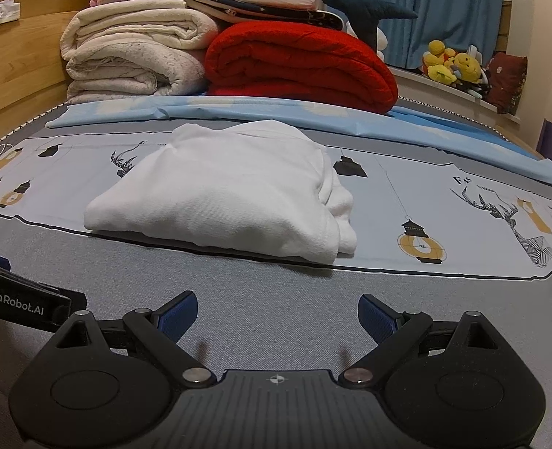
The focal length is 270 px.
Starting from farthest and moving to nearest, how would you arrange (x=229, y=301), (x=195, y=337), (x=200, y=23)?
(x=200, y=23) → (x=229, y=301) → (x=195, y=337)

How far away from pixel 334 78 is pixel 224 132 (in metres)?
0.480

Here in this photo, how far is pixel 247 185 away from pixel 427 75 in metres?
1.417

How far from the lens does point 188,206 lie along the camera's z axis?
0.753ft

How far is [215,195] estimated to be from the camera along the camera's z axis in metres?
0.233

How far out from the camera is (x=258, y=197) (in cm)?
23.8

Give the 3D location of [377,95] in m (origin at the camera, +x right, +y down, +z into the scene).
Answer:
(0.290, -0.372, 0.686)

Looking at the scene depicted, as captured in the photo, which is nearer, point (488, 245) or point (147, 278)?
point (147, 278)

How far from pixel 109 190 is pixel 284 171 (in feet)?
0.647

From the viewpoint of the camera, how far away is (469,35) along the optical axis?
4.173ft

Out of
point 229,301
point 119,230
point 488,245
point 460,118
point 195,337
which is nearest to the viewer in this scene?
point 195,337

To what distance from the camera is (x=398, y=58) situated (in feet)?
4.926

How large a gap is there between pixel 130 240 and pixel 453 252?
363 mm

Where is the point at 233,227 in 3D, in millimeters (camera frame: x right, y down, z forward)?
(-35, 3, 228)

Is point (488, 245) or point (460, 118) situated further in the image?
point (460, 118)

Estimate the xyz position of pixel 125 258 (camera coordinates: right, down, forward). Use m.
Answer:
(-0.145, 0.032, 0.234)

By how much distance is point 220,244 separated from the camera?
0.787 feet

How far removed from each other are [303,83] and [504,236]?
627 mm

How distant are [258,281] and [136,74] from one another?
79.4 cm

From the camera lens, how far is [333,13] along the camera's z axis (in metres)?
0.712

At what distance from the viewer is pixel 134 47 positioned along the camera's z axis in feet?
1.986

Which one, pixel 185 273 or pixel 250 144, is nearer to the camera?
pixel 185 273

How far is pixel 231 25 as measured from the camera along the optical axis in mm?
700
